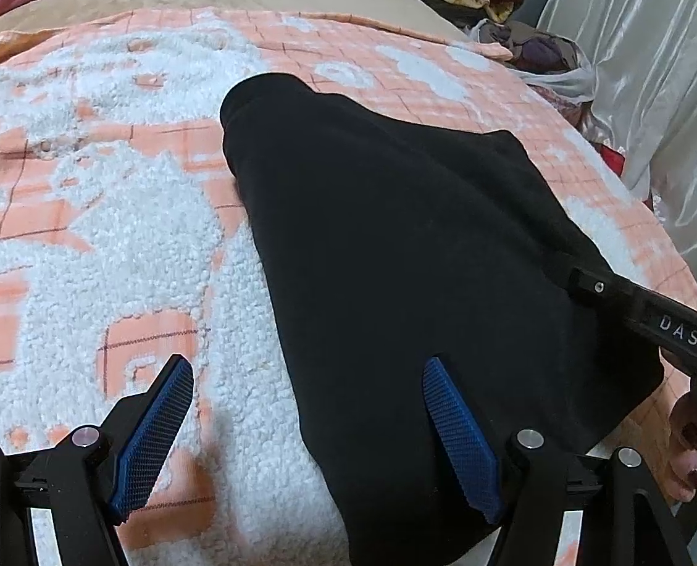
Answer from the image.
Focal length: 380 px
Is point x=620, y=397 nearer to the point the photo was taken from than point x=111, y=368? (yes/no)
No.
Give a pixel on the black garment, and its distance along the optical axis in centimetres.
x=404, y=269, 15.2 cm
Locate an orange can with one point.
Orange can not found.
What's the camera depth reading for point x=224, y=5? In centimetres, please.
41.9 cm.
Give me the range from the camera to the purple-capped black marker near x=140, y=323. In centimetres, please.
Not found.
